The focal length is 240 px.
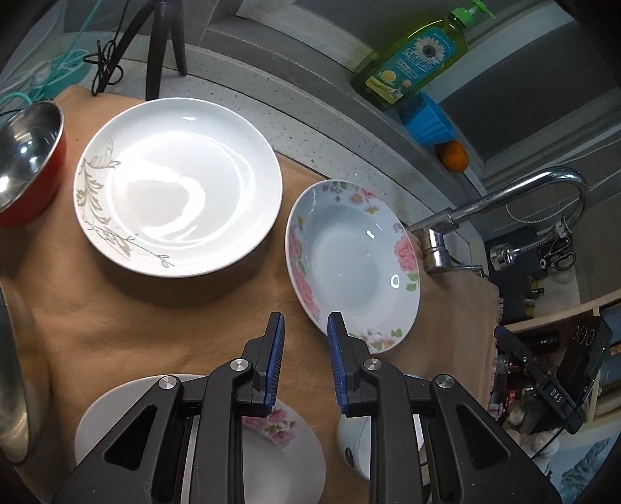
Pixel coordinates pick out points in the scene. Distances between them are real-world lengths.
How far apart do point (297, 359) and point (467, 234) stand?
0.59 m

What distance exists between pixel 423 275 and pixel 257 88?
374 mm

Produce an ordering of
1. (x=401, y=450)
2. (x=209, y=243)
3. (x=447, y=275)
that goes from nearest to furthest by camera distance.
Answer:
(x=401, y=450)
(x=209, y=243)
(x=447, y=275)

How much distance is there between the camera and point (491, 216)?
532 mm

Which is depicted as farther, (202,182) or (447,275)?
(447,275)

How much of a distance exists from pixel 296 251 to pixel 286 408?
0.409 feet

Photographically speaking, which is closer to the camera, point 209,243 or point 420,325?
point 209,243

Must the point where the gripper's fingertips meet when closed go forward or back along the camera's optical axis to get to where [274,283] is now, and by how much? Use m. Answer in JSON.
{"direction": "forward", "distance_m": 0.071}

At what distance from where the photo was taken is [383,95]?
11.64 inches

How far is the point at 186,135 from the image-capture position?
0.18 m

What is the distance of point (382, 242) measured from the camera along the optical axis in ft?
0.90

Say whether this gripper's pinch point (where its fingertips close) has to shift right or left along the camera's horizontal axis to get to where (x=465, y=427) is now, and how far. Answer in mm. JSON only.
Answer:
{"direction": "right", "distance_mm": 49}

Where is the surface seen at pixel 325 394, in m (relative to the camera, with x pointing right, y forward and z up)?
(0.018, 0.194, -0.126)

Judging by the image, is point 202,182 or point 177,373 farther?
point 202,182

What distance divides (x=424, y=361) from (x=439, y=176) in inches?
13.70

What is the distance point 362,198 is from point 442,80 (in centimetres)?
34.9

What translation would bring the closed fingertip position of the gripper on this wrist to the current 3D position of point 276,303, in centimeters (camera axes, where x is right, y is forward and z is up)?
(-2.5, 6.6, -0.3)

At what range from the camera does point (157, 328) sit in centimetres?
14.1

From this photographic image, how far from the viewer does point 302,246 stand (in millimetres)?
209

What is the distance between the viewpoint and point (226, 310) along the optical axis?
0.17m

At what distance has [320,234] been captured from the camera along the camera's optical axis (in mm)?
240

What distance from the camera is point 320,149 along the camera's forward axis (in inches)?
13.56

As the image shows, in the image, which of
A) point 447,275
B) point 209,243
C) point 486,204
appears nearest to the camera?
point 209,243

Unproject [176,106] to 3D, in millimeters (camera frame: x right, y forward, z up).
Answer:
(-125, 171, 147)

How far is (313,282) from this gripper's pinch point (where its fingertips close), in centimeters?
8.6

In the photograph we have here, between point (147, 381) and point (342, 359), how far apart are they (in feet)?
0.40

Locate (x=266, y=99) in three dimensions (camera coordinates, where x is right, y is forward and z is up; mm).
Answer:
(-61, 305, 243)
